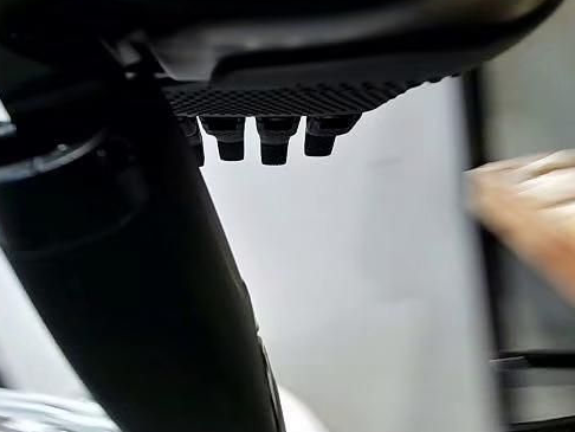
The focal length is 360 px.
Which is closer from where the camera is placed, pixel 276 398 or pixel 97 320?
pixel 97 320

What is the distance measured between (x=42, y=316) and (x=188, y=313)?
0.96 inches

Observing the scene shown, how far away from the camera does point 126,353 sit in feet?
0.198

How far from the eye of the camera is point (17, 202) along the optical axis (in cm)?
4.8

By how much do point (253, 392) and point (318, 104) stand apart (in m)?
0.065

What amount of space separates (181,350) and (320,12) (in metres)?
0.059

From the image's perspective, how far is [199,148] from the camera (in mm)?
144

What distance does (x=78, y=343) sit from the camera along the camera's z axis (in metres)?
0.058

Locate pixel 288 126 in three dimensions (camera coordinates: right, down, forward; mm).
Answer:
(0, -31, 124)

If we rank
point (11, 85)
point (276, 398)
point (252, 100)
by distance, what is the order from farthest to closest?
point (276, 398) > point (252, 100) > point (11, 85)

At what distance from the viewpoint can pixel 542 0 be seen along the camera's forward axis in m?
0.056

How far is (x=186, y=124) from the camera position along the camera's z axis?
115 mm

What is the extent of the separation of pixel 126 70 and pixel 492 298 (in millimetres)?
800

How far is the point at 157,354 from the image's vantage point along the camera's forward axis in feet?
0.205

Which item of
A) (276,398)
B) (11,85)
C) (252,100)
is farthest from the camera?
(276,398)

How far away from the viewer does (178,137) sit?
59mm

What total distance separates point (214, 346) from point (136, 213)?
1.19 inches

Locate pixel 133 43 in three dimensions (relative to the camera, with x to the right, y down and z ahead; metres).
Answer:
(-0.022, -0.025, 0.050)

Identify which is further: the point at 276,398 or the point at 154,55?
the point at 276,398

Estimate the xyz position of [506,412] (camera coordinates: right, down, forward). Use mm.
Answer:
(436, 394, 755)

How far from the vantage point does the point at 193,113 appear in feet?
0.270

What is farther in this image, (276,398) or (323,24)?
(276,398)
